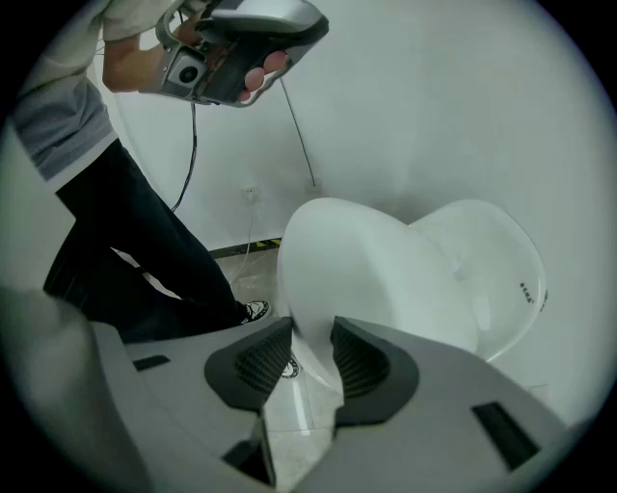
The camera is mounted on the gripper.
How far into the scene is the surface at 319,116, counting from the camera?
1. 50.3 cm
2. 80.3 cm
1
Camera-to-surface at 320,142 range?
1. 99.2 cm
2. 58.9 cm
2
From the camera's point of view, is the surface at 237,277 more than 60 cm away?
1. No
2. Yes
2
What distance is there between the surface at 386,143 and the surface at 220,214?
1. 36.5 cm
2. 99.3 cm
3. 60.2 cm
2
